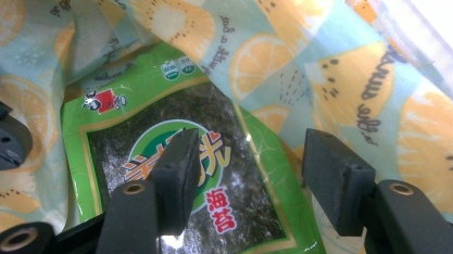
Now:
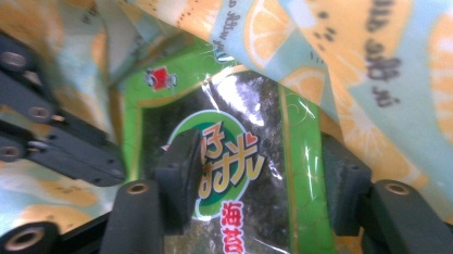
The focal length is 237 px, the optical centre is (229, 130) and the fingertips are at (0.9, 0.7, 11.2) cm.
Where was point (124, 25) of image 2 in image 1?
[99, 25]
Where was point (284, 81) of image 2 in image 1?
[253, 112]
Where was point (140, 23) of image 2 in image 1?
[118, 27]
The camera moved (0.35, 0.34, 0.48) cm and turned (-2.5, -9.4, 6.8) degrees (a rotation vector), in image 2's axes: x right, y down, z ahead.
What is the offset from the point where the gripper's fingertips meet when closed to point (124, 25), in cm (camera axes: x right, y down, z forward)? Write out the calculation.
Match in image 1: (99, 25)
Lens distortion: small
Corrected for the turn = (99, 25) rotated by (2.5, 9.4, -6.8) degrees = (133, 34)
Parallax in x = 133 − 124 = 9 px, too small to triangulate
Depth ≈ 13.6 cm
Right of the camera = (x − centre x) × depth ÷ focal length = (124 − 229) × 13.6 ÷ 237 = -6.0 cm
Down from the camera = (y − centre y) × depth ÷ focal length = (25 − 130) × 13.6 ÷ 237 = -6.0 cm
From the fingertips = (right, down, depth) − fingertips = (-6.0, -6.0, 13.6) − (0.9, 0.7, 11.2) = (-6.9, -6.7, 2.4) cm
Is that point where the fingertips would close? no
